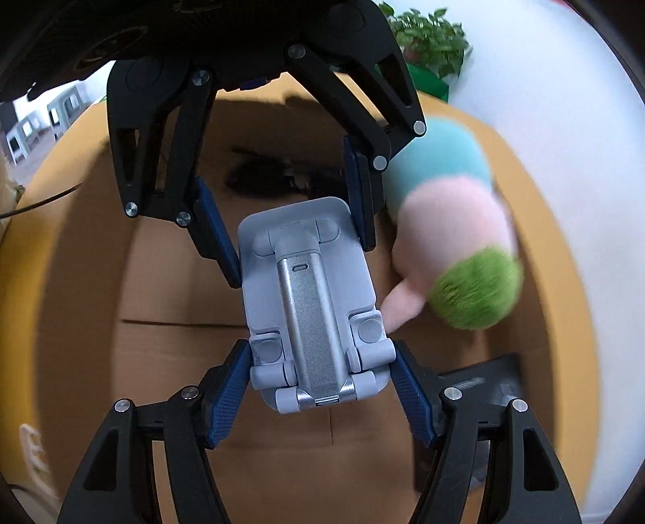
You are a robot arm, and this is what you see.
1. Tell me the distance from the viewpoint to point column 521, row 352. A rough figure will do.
156 millimetres
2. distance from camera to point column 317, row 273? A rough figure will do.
108 millimetres
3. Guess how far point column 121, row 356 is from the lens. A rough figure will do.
136 millimetres
